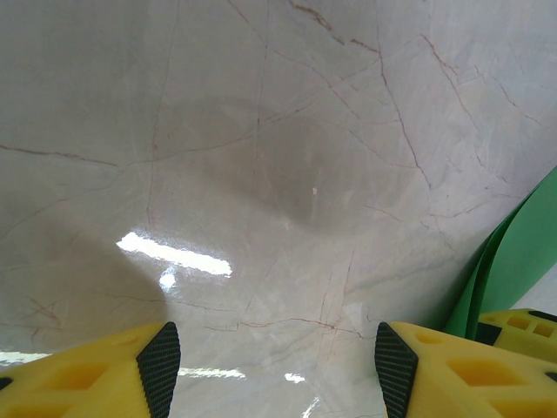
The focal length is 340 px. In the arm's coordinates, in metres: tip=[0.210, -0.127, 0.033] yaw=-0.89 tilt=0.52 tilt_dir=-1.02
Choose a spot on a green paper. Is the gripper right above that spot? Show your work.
Green paper: at (519, 252)
Spot straight below the gripper: (245, 295)
Error right in the image ≈ 0.169 m
Error up in the image ≈ -0.042 m, after correcting for the viewing angle (in raw pixels, the point is above the landing spot)
Image right, in the arm's axes = (cos(yaw), sin(yaw)) = (cos(-0.89), sin(-0.89)) = (0.629, -0.777)
Image up, in the arm's axes = (-sin(yaw), cos(yaw)) = (0.777, 0.629)
Move = error right · image right + error up · image up = 0.169 · (0.629, -0.777) + (-0.042) · (0.777, 0.629) = (0.074, -0.158) m
Goal = tip + move = (0.210, -0.127) + (0.074, -0.158) = (0.284, -0.285) m
Length of the move = √(0.074² + (-0.158)²) = 0.174 m
Lined up (within 0.02 m)? 0.174 ≥ 0.02, so no
